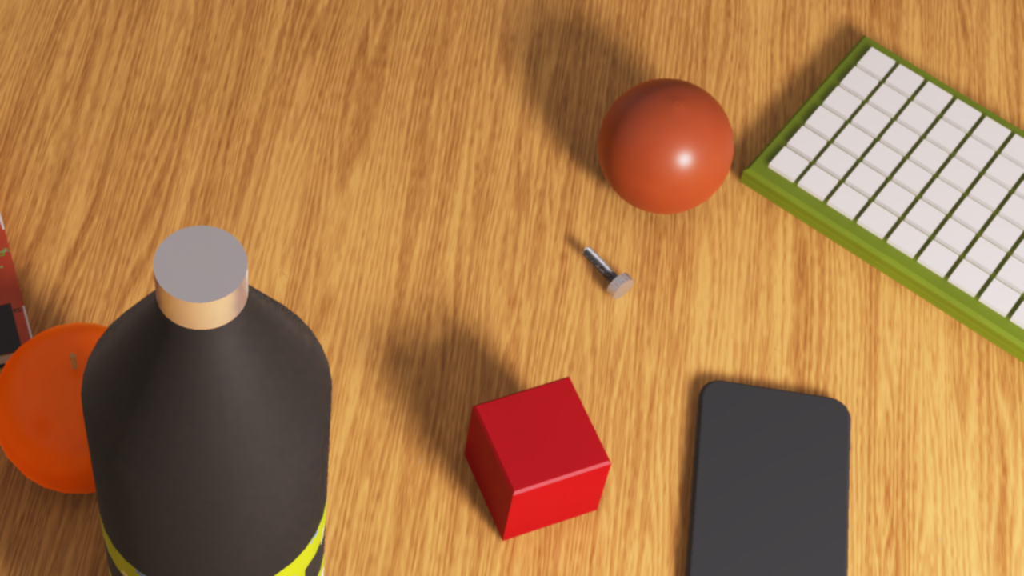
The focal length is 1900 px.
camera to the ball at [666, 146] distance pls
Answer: 97.3 centimeters
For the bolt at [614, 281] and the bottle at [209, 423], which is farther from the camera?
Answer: the bolt
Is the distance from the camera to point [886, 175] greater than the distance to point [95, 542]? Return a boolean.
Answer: true
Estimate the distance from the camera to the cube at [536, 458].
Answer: 88.1 centimeters
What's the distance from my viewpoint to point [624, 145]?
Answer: 98.1 centimeters
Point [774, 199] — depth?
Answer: 103.6 centimeters
